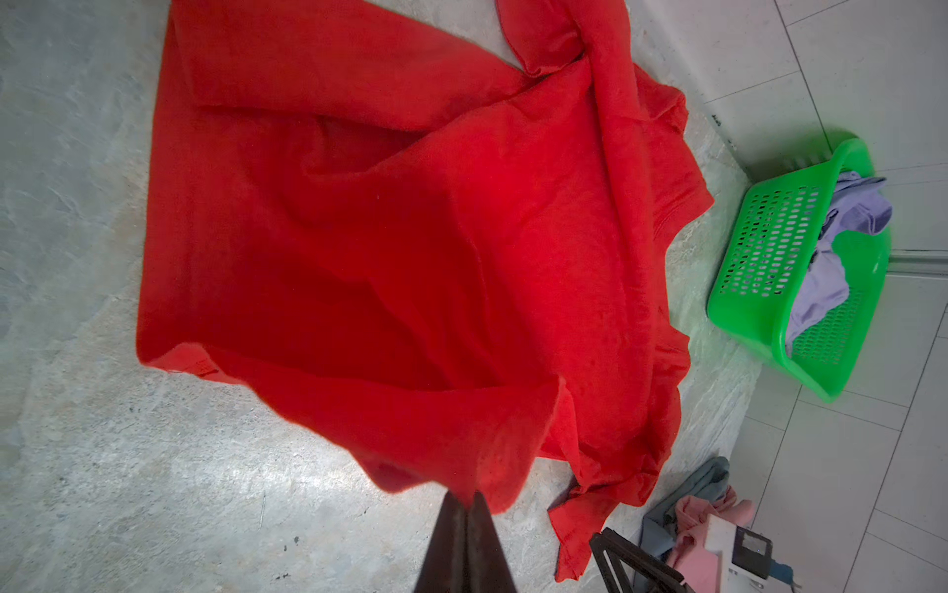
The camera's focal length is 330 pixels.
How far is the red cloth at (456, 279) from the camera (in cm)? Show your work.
Physical span ≈ 46.8 cm
Edges: (144, 254), (666, 296)
Span in the image = √((666 - 144)² + (296 - 254)²) = 524 px
Depth = focal length · physical span / span in the image = 330 · 46.8 / 524 = 29.5 cm
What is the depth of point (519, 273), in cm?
28.8
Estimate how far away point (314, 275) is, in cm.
20.7
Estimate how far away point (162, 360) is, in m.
0.18
